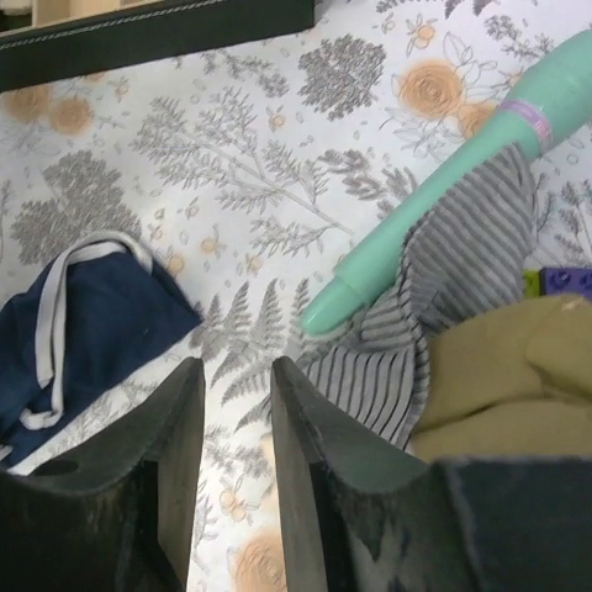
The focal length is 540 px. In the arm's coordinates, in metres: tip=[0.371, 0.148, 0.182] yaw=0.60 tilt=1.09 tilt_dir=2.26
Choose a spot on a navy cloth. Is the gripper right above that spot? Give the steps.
Navy cloth: pixel (131, 311)
Spot straight below the gripper: (290, 393)
Error right in the image ~ -0.100 m
Error up in the image ~ 0.053 m
Image right, in the arm's axes = (cos(yaw), sin(yaw)) = (cos(0.60), sin(0.60)) = (0.825, 0.565)
Image up, in the arm's axes = (-sin(yaw), cos(yaw)) = (-0.565, 0.825)
Move = error right * image right + error up * image up = -0.100 * (0.825, 0.565) + 0.053 * (-0.565, 0.825) = (-0.112, -0.013) m
Goal = tip + move = (0.371, 0.148) + (-0.112, -0.013) = (0.259, 0.135) m
Length of the move = sqrt((-0.112)**2 + (-0.013)**2) = 0.113 m
Lined up (within 0.02 m)? 0.113 >= 0.02, so no
